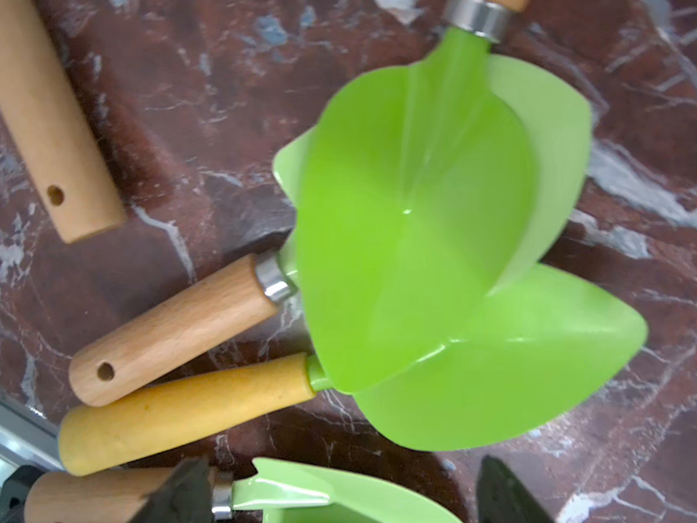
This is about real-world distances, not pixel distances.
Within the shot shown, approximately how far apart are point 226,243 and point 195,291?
0.023 metres

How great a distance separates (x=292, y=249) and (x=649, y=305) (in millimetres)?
125

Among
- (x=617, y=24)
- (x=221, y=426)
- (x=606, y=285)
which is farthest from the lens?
(x=221, y=426)

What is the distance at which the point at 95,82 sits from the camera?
0.150 metres

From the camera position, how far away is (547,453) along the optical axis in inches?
6.85

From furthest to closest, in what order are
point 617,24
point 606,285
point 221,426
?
point 221,426 > point 606,285 > point 617,24

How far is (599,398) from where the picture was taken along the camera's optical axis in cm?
16.2

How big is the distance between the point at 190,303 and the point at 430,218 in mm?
88

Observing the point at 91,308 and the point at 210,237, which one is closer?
the point at 210,237

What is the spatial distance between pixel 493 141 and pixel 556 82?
0.076 ft

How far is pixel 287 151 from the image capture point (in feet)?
0.471

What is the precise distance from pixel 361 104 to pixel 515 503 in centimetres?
10.6

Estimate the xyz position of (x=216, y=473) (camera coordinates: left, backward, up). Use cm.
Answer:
(6.2, -19.9, -9.2)

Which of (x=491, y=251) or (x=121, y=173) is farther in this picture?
(x=121, y=173)

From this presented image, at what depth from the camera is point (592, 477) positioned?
0.174 metres

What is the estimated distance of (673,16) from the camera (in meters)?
0.118

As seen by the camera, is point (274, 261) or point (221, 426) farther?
point (221, 426)

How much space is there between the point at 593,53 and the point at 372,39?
0.067 metres

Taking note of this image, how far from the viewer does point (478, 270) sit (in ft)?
0.455

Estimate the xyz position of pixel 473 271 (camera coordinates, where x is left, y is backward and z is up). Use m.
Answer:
(-0.041, -0.139, -0.003)

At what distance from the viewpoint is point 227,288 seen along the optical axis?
0.147m

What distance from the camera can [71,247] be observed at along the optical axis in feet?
0.578

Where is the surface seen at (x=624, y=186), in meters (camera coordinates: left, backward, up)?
(-0.089, -0.136, 0.023)
